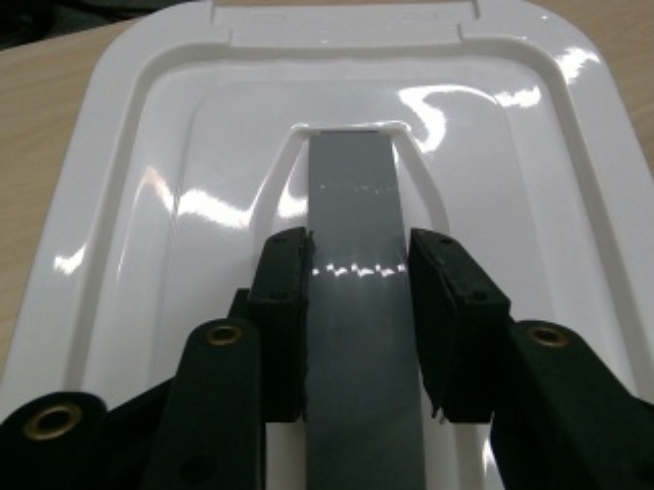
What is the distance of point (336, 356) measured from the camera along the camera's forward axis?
93 mm

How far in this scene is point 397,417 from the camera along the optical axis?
0.088 m

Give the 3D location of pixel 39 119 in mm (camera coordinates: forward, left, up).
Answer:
(294, 195, 85)

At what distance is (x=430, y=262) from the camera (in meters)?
0.091

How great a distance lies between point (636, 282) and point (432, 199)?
5.3 centimetres

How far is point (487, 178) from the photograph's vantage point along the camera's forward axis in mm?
132

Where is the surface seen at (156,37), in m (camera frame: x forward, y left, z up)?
(0.152, 0.060, 0.073)

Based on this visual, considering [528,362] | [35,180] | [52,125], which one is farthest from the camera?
[52,125]

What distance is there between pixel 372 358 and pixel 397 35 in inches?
4.43

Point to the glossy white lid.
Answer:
[197, 133]

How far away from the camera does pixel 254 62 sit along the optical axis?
15.5 centimetres

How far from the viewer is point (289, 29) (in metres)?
0.156

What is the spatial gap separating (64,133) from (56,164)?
2.7cm

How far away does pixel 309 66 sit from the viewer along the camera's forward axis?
15.4cm

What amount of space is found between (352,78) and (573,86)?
0.068m

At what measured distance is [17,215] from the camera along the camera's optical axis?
0.255 metres

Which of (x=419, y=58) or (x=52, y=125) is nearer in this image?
(x=419, y=58)

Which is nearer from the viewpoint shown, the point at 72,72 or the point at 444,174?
the point at 444,174
